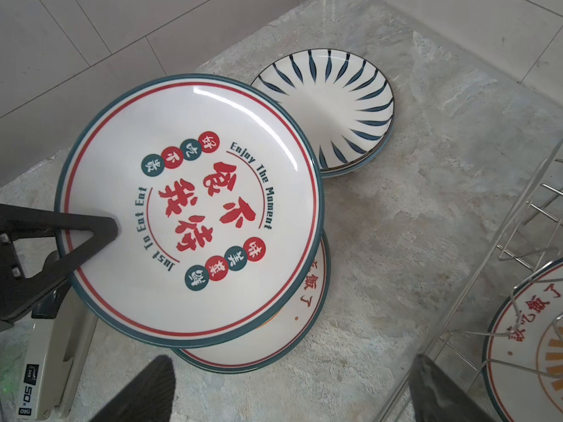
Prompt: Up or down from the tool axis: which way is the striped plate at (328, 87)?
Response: up

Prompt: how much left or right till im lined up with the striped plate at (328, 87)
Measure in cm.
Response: 6.9 centimetres right

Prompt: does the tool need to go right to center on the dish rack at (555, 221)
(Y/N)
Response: Y

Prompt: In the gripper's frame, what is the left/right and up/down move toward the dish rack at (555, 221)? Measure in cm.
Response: 28.0 centimetres right, 5.4 centimetres down

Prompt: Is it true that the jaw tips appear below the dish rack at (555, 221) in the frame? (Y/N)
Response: Y

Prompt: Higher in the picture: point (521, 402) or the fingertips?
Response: the fingertips

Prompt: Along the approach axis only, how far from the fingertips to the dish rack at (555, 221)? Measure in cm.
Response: roughly 19.0 centimetres

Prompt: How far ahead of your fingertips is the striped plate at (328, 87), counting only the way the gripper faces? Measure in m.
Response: roughly 0.376 metres

